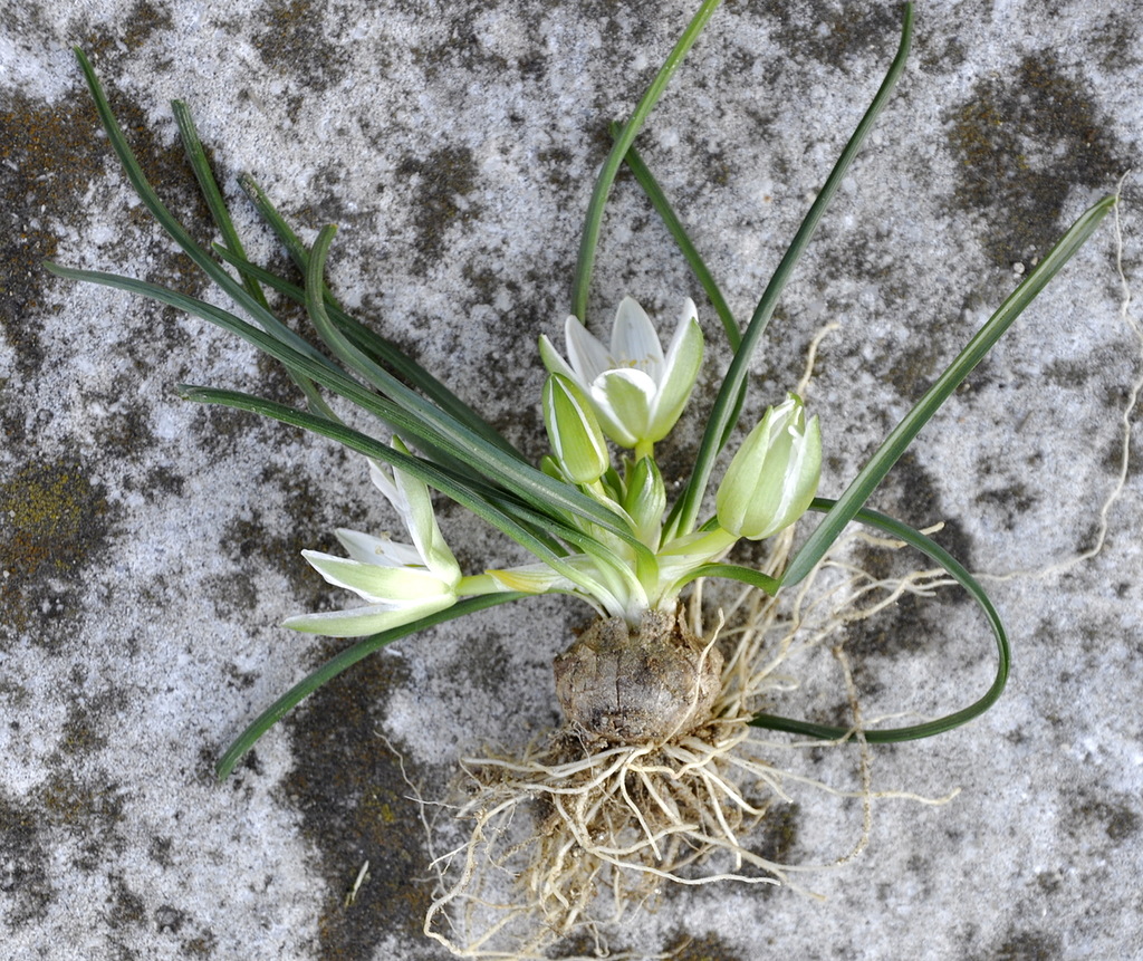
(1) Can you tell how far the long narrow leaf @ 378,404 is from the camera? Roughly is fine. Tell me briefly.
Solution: 17cm from the camera.
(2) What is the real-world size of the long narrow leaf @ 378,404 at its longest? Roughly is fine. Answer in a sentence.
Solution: It measures roughly 9cm.
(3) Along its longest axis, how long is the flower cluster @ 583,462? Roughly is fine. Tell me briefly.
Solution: Estimated 8cm.
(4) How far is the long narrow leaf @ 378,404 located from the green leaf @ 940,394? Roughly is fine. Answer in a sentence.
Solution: I'd say 7cm.
